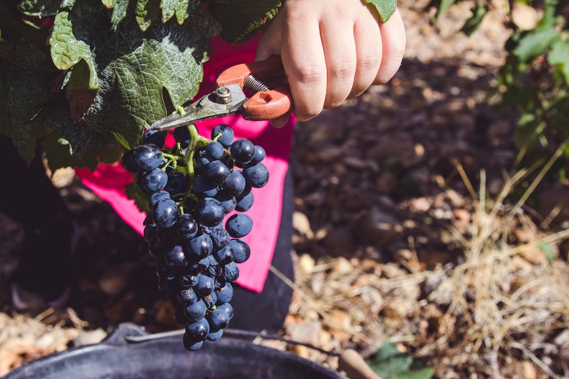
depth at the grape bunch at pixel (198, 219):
429 mm
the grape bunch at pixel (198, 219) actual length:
135 mm
